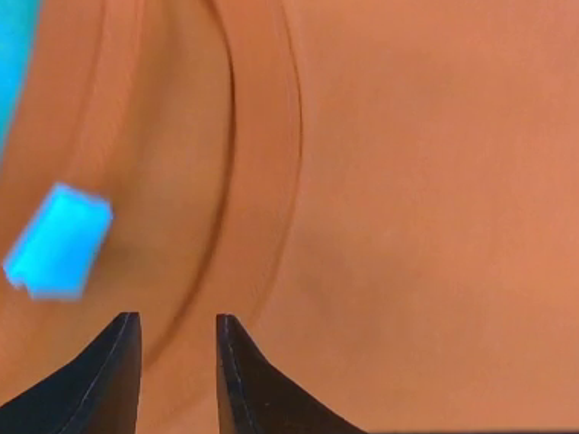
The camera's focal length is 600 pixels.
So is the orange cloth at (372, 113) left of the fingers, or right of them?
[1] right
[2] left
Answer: 1
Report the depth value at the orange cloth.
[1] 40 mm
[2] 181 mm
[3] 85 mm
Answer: 2
